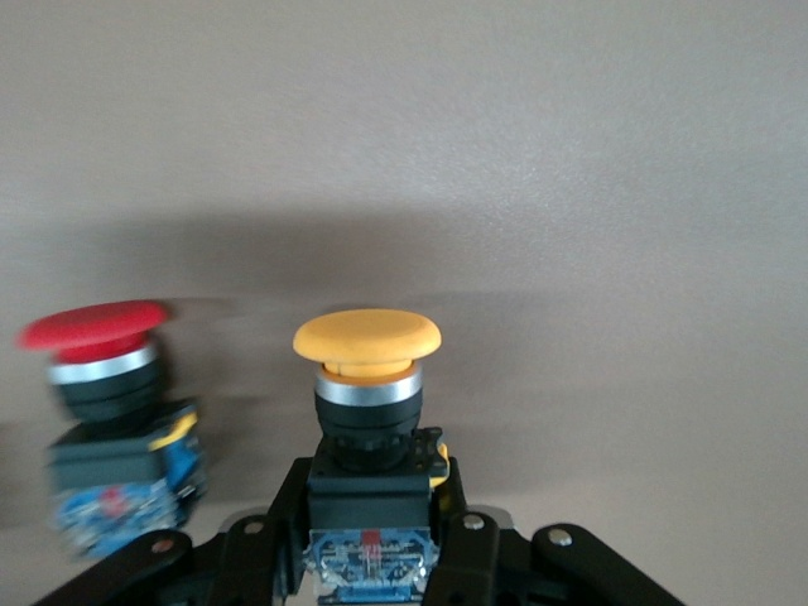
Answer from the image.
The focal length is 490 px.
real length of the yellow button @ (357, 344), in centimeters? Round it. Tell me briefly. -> Somewhere around 4 centimeters.
